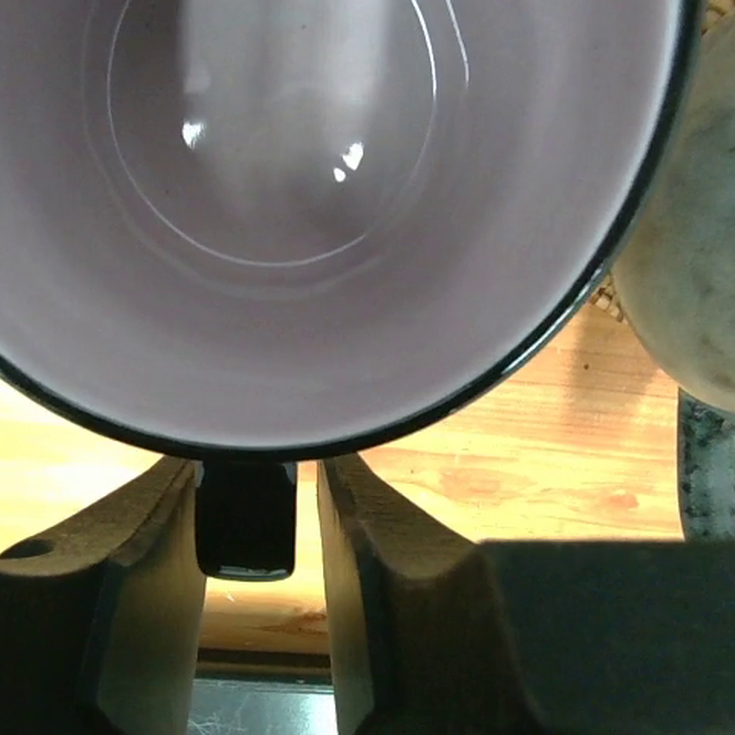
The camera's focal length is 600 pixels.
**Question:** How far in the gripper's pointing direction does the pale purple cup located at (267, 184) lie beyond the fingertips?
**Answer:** 2.9 centimetres

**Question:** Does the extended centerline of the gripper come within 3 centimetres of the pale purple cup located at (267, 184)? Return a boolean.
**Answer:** False

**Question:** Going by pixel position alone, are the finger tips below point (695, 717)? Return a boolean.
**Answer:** False

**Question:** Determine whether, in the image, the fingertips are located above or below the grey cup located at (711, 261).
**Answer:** Below

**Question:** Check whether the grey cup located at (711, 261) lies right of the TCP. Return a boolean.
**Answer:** True

